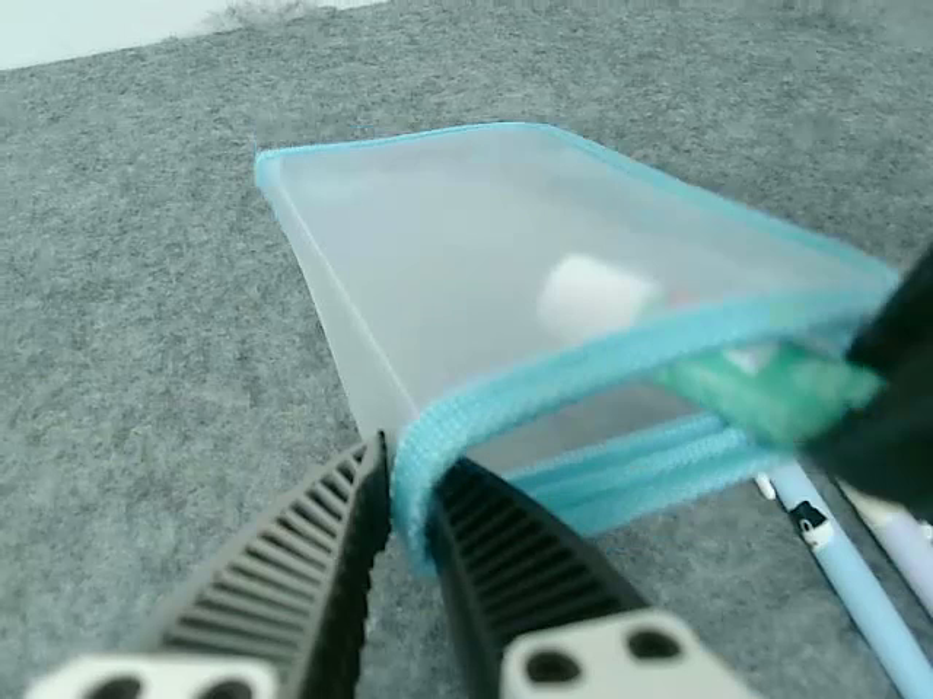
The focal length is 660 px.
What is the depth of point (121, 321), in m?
0.249
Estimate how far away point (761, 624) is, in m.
0.189
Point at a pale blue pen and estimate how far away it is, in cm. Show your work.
Location: (853, 575)
Endpoints: (836, 592), (869, 569)
Size in pixels = √((869 - 836)² + (592 - 569)²) = 40 px
Actual size ≈ 1.2 cm
Distance = focal length × actual size / size in pixels = 660 × 1.2 / 40 = 19.8 cm
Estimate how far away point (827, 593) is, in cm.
19.4
